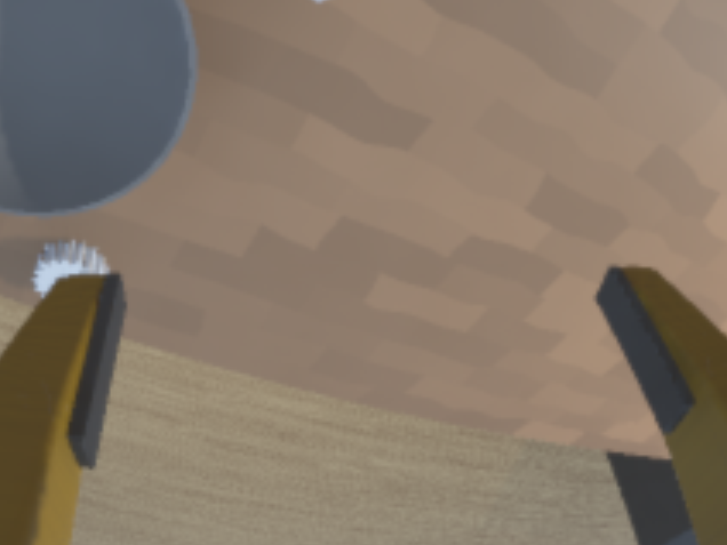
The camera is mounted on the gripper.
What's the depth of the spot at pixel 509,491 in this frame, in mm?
2669 mm
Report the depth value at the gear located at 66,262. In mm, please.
328 mm
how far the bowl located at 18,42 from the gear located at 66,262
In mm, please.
133 mm
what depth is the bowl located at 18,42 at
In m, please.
0.247 m
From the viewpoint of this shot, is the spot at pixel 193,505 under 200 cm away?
no
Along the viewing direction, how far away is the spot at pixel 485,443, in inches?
90.0 in
